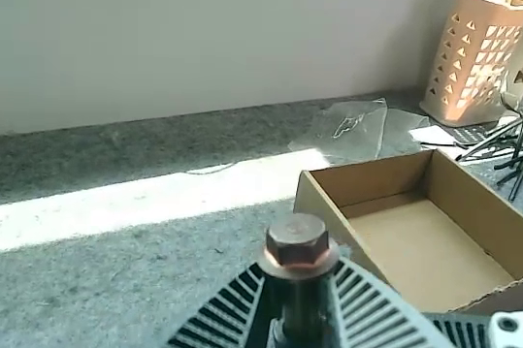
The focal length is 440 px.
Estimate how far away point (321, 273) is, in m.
0.108
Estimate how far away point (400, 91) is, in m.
0.654
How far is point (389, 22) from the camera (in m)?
0.571
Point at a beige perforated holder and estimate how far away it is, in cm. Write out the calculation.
Location: (481, 32)
Edges: (453, 125), (496, 3)
Size in the image = √((496 - 453)² + (125 - 3)²) = 129 px
Actual size ≈ 15.3 cm
Depth = focal length · actual size / size in the image = 440 · 15.3 / 129 = 52.2 cm
